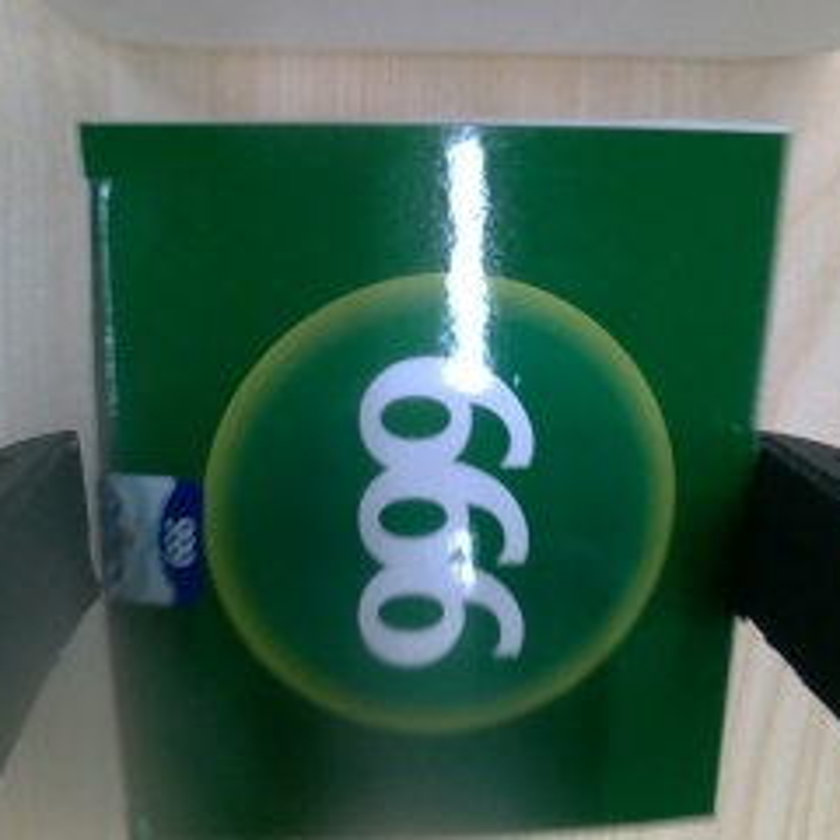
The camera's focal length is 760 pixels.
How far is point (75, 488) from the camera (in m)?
0.09
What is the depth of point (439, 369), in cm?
8.3
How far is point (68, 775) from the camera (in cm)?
17.4
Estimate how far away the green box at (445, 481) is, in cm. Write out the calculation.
Real size ≈ 6.8 cm
Endpoints: (106, 481), (747, 481)
Size in the image = 747 − 106 = 641 px
Depth = focal length × real size / size in the image = 760 × 6.8 / 641 = 8.1 cm
